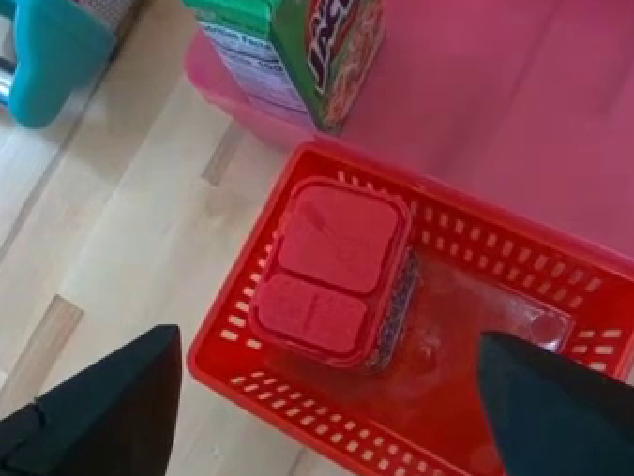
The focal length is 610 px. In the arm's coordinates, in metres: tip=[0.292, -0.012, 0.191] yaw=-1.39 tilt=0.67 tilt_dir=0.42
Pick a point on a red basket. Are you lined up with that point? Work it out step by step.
Red basket: at (392, 422)
Spot straight below the gripper: (373, 404)
Gap right in the image ≈ 0.009 m
Gap up in the image ≈ -0.009 m
Image right, in the arm's axes = (cos(yaw), sin(yaw)) = (cos(-1.39), sin(-1.39)) = (0.180, -0.984)
Image up, in the arm's axes = (-sin(yaw), cos(yaw)) = (0.984, 0.180)
Move = gap right * image right + gap up * image up = 0.009 * (0.180, -0.984) + (-0.009) * (0.984, 0.180) = (-0.007, -0.010) m
Goal = tip + move = (0.292, -0.012) + (-0.007, -0.010) = (0.285, -0.022) m
Distance to move = sqrt((-0.007)^2 + (-0.010)^2) = 0.012 m
Lined up (within 0.02 m)? 0.012 < 0.02, so yes
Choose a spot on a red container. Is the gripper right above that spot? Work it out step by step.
Red container: at (327, 287)
Spot straight below the gripper: (373, 404)
Gap right in the image ≈ -0.012 m
Gap up in the image ≈ 0.037 m
Image right, in the arm's axes = (cos(yaw), sin(yaw)) = (cos(-1.39), sin(-1.39)) = (0.180, -0.984)
Image up, in the arm's axes = (-sin(yaw), cos(yaw)) = (0.984, 0.180)
Move = gap right * image right + gap up * image up = -0.012 * (0.180, -0.984) + 0.037 * (0.984, 0.180) = (0.034, 0.018) m
Goal = tip + move = (0.292, -0.012) + (0.034, 0.018) = (0.326, 0.006) m
Distance to move = sqrt(0.034^2 + 0.018^2) = 0.038 m
Lined up (within 0.02 m)? 0.038 >= 0.02, so no
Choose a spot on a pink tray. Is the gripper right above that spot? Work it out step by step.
Pink tray: at (618, 81)
Spot straight below the gripper: (373, 404)
Gap right in the image ≈ 0.125 m
Gap up in the image ≈ 0.150 m
Image right, in the arm's axes = (cos(yaw), sin(yaw)) = (cos(-1.39), sin(-1.39)) = (0.180, -0.984)
Image up, in the arm's axes = (-sin(yaw), cos(yaw)) = (0.984, 0.180)
Move = gap right * image right + gap up * image up = 0.125 * (0.180, -0.984) + 0.150 * (0.984, 0.180) = (0.170, -0.096) m
Goal = tip + move = (0.292, -0.012) + (0.170, -0.096) = (0.462, -0.108) m
Distance to move = sqrt(0.170^2 + (-0.096)^2) = 0.195 m
Lined up (within 0.02 m)? 0.195 >= 0.02, so no
